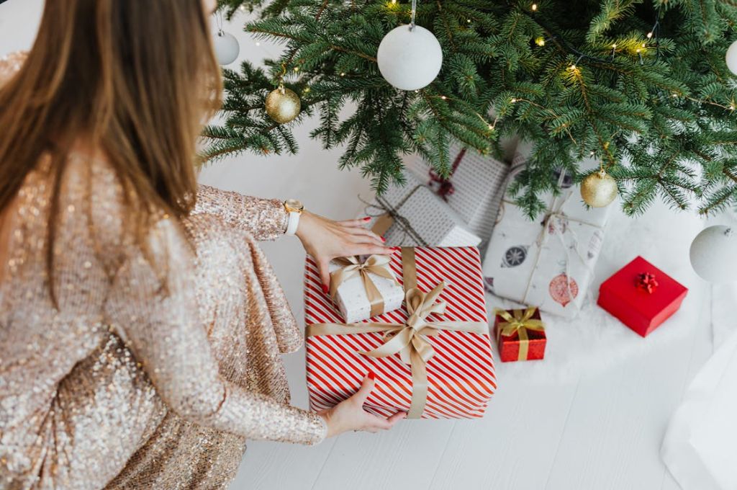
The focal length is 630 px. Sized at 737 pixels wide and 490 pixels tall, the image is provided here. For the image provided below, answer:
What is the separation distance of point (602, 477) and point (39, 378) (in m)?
1.15

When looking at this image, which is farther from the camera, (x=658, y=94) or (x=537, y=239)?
(x=537, y=239)

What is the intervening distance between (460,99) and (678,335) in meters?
0.88

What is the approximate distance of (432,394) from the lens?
1.20 metres

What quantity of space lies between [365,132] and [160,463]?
76 cm

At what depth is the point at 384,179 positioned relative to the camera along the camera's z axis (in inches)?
50.3

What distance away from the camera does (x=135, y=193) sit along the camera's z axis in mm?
721

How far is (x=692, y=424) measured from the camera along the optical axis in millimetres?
1381

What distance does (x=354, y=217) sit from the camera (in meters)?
1.82

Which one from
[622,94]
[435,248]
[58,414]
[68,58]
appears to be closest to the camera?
[68,58]

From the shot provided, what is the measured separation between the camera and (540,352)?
1520 mm

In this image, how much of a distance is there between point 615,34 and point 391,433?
38.8 inches

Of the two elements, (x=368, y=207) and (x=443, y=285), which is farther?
(x=368, y=207)

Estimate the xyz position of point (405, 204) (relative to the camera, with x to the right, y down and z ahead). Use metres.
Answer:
(0.10, -0.11, 1.66)

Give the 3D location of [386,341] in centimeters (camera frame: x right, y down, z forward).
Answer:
(4, 18, 120)

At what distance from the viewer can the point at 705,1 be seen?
997 millimetres

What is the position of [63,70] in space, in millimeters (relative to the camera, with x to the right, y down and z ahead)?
(-321, -184, 659)

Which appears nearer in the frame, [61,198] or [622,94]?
[61,198]

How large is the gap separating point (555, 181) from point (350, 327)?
0.66 metres

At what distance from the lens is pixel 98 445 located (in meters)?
0.88

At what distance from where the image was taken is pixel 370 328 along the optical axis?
1.21 metres

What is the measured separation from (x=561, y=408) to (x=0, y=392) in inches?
45.9

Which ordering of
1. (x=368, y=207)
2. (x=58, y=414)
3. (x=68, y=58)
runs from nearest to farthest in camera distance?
(x=68, y=58) → (x=58, y=414) → (x=368, y=207)
